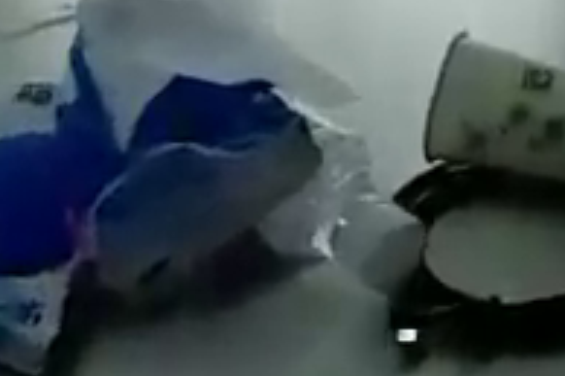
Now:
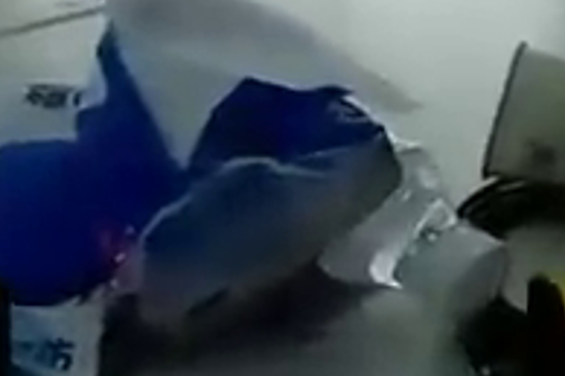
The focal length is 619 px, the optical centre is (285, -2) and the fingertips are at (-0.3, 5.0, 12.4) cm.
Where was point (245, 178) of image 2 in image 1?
[172, 160]
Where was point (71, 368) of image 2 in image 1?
[39, 324]
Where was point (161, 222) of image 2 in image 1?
[105, 200]
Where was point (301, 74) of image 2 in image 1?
[233, 70]
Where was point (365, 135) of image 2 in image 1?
[283, 122]
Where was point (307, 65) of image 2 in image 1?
[242, 62]
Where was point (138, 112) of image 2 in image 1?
[97, 107]
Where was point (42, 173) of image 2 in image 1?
[24, 162]
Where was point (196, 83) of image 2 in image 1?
[139, 81]
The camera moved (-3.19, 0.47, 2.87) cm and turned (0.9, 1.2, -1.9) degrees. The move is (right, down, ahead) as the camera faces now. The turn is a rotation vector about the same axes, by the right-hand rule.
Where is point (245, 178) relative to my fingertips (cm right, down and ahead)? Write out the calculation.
In image 1: (172, 160)
Lens distortion: small
Corrected for the turn = (172, 160) rotated by (-0.9, -1.2, 1.9) degrees = (153, 167)
Shift in x = 153 - 245 = -92 px
Pixels from centre = 153 - 285 = -132 px
Depth = (focal length * move right - pixels from centre * move ahead) / shift = (619 * (-3.19) - (-132) * 2.87) / (-92) = (-1974.61 - (-378.84)) / (-92) = -1595.77 / (-92) = 17.3 cm
Right of the camera ≈ -1.2 cm
Down from the camera ≈ 5.2 cm
From the fingertips = (right, down, depth) - fingertips = (-1.2, 5.2, 17.3) - (-0.3, 5.0, 12.4) = (-0.9, 0.2, 4.9) cm
Is that point where the fingertips would close? no
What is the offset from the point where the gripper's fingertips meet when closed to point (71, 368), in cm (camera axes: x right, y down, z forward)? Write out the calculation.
In image 1: (39, 324)
Lens distortion: too large to triangulate
Estimated depth ≈ 15.3 cm
Right of the camera ≈ -6.4 cm
Down from the camera ≈ 11.1 cm
From the fingertips = (right, down, depth) - fingertips = (-6.4, 11.1, 15.3) - (-0.3, 5.0, 12.4) = (-6.1, 6.1, 2.9) cm
Is that point where the fingertips would close? no
